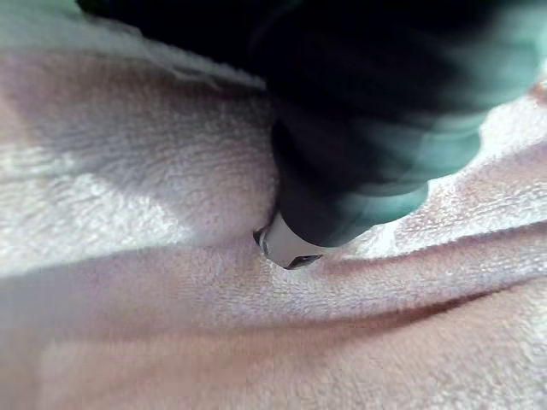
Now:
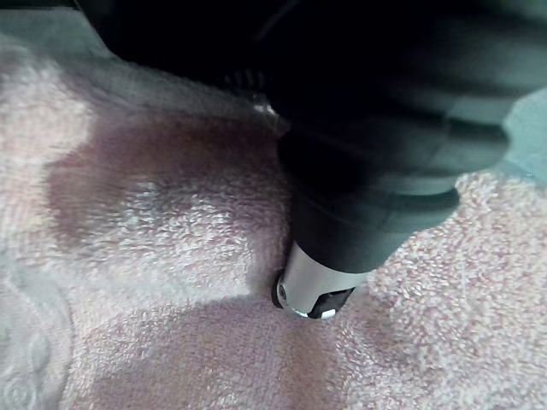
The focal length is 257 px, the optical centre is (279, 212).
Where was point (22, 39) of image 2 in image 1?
out of view
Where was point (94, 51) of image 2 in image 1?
out of view
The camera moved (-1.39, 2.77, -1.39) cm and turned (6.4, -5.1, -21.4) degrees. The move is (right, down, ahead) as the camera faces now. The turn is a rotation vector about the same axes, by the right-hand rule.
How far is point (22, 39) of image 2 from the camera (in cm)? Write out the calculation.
Match in image 1: out of view, so can't triangulate
Estimated depth ~ 9.6 cm
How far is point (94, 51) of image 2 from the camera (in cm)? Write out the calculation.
Match in image 1: out of view, so can't triangulate
Estimated depth ~ 9.8 cm
